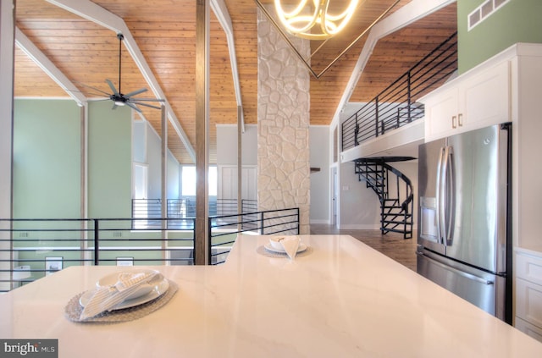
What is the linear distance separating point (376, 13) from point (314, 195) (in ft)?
16.5

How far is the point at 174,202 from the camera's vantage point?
8.91m

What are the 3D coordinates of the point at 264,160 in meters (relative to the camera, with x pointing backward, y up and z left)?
(-4.09, 0.32, 0.11)

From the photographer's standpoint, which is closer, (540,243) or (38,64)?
(540,243)

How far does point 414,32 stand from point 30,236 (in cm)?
992

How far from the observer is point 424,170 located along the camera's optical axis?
8.13 ft

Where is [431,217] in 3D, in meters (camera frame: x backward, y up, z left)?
(-2.32, -0.37, -1.57)

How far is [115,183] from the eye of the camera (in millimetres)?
6469

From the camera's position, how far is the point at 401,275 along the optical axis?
1.01 meters

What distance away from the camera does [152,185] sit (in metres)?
8.33

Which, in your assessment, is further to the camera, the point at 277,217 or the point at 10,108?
the point at 277,217

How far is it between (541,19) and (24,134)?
9.54 metres

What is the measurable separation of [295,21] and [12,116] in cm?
303

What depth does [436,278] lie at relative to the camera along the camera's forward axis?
225 cm

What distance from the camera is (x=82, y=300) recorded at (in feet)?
2.42

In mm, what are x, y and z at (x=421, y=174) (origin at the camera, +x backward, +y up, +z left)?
(-2535, 45, -1602)

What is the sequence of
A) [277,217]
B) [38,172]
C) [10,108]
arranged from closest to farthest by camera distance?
1. [10,108]
2. [277,217]
3. [38,172]

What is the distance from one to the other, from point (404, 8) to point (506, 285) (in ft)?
14.0

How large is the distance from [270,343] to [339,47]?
5663 mm

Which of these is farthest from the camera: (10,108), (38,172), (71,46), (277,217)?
(38,172)

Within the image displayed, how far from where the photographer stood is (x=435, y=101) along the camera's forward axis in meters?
2.54

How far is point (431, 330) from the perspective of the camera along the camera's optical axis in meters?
0.62

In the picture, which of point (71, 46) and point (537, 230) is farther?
point (71, 46)
